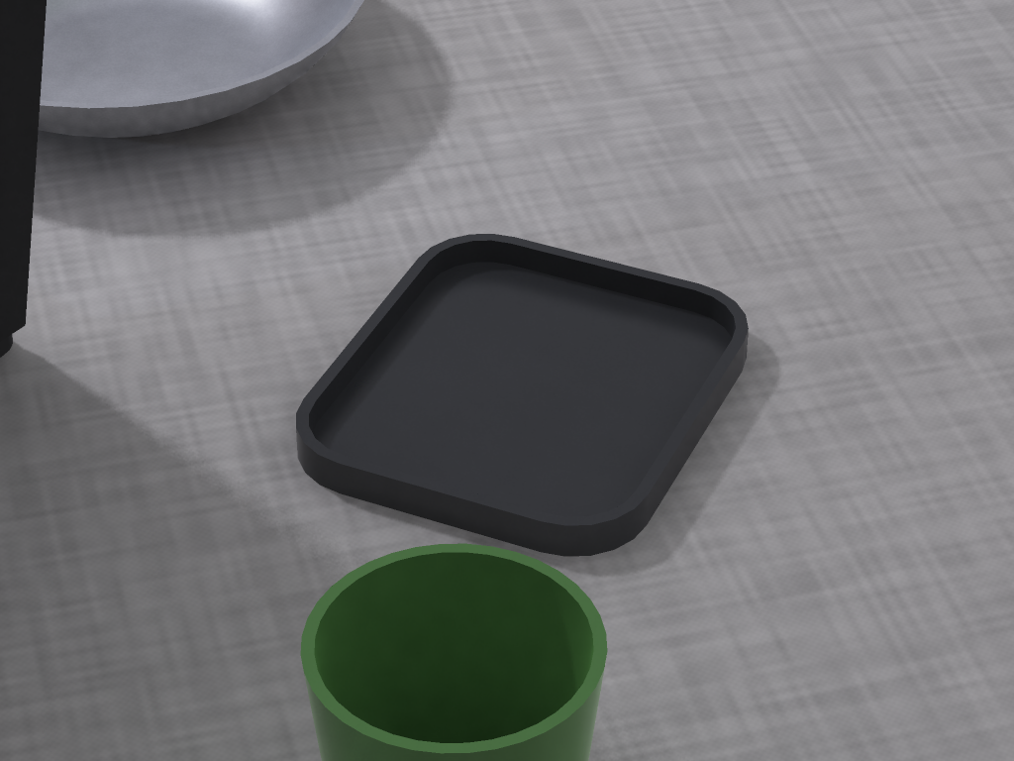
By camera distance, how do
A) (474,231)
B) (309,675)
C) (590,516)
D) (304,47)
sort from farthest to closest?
(304,47) → (474,231) → (590,516) → (309,675)

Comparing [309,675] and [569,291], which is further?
[569,291]

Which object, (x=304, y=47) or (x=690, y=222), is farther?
(x=304, y=47)

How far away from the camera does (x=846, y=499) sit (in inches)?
31.64

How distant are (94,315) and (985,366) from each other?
0.276 m

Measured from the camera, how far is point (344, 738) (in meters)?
0.596

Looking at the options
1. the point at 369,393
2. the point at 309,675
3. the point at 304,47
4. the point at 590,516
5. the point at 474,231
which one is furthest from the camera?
the point at 304,47

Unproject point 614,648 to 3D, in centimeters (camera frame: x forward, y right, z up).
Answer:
(75.4, 2.9, -7.2)

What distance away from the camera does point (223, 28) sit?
1006 millimetres

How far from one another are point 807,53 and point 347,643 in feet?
1.423

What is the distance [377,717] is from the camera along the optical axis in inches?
25.61

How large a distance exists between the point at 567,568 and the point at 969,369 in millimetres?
155

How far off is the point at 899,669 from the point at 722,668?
1.86 inches

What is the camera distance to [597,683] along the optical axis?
60.1 centimetres

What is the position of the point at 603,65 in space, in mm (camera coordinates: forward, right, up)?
(994, 34, 112)

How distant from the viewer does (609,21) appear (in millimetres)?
1019

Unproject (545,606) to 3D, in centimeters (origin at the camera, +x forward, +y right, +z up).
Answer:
(63.3, 0.9, -5.1)

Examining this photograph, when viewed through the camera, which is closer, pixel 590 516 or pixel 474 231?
pixel 590 516

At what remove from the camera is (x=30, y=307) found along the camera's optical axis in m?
0.877

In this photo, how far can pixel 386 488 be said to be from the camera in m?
0.796

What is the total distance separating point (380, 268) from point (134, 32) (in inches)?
6.65

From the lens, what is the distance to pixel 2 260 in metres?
0.824

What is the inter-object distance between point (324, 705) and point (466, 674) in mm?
64
